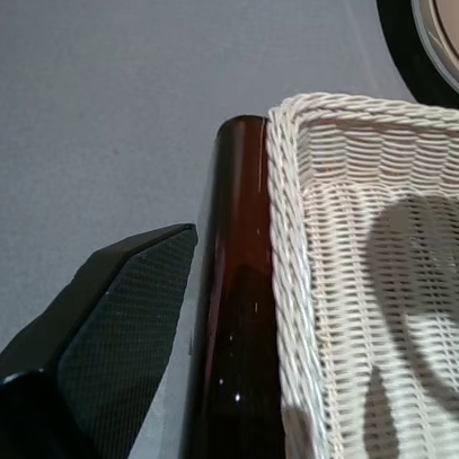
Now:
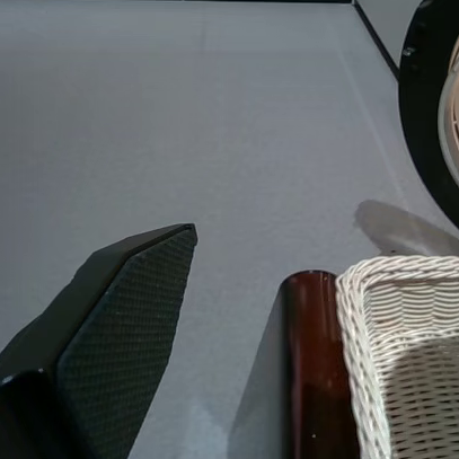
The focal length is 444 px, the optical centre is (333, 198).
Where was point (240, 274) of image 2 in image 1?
[198, 156]
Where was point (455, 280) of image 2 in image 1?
[404, 127]
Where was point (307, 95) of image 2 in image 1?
out of view
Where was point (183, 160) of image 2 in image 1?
[142, 35]
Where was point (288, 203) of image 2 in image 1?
[254, 89]
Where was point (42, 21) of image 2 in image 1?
out of view
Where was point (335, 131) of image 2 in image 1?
[312, 19]
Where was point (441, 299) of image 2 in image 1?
[389, 150]
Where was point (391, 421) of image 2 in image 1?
[322, 269]
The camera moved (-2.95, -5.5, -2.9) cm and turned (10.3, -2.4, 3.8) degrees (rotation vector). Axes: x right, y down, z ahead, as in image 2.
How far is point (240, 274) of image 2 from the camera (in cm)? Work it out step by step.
Same point in image 1: (198, 156)
Lens distortion: small
With the camera's turn undone = (198, 156) rotated by (-10.3, 2.4, -3.8) degrees = (218, 244)
Shift in y = 244 - 274 = -30 px
Pixels from centre = 244 - 198 = 46 px
Depth = (focal length × move down - pixels from centre × move ahead) / shift = (444 × (-5.5) - 46 × (-2.9)) / (-30) = (-2442 - (-133.4)) / (-30) = -2308.6 / (-30) = 77.0 cm
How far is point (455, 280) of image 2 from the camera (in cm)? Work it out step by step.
Same point in image 1: (404, 127)
Lens distortion: small
With the camera's turn undone = (404, 127) rotated by (-10.3, 2.4, -3.8) degrees = (420, 202)
Shift in y = 202 - 280 = -78 px
Pixels from centre = 202 - 198 = 4 px
Depth = (focal length × move down - pixels from centre × move ahead) / shift = (444 × (-5.5) - 4 × (-2.9)) / (-78) = (-2442 - (-11.6)) / (-78) = -2430.4 / (-78) = 31.2 cm
